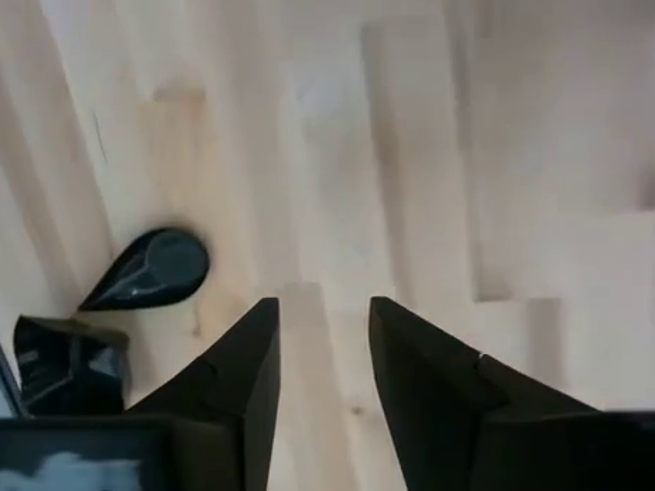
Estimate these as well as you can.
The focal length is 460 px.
Am I right that the spot at pixel (x=309, y=456) is closer to the camera than the spot at pixel (x=493, y=258), or not? Reply YES or NO.
=> NO.
Tell me the distance from the viewpoint to the spot at pixel (x=451, y=45). [inches] No need to be exact. Answer in a sentence.
=> The spot at pixel (x=451, y=45) sits about 9 in away.
For the spot at pixel (x=534, y=209) and the spot at pixel (x=93, y=257), whose distance to the camera is larger? Answer in a sentence.
=> It's the spot at pixel (x=93, y=257).
If I'm looking through this camera, how far away is the spot at pixel (x=408, y=165), in inches? No need to be exact. Tell me briefly.
=> Roughly 10 in.
